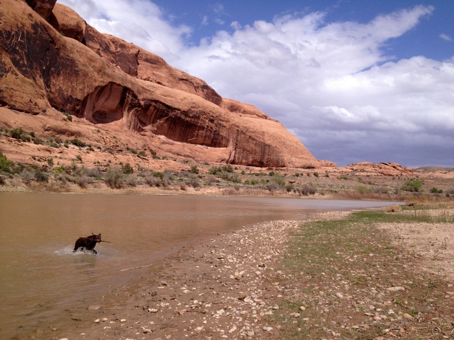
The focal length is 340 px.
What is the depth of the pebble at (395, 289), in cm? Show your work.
Endpoints: (386, 289), (404, 288)
True size ≈ 29.6 cm
Apparent size = √((404 − 386)² + (289 − 288)²) = 18 px
Depth = focal length × true size / apparent size = 340 × 29.6 / 18 = 559.1 cm
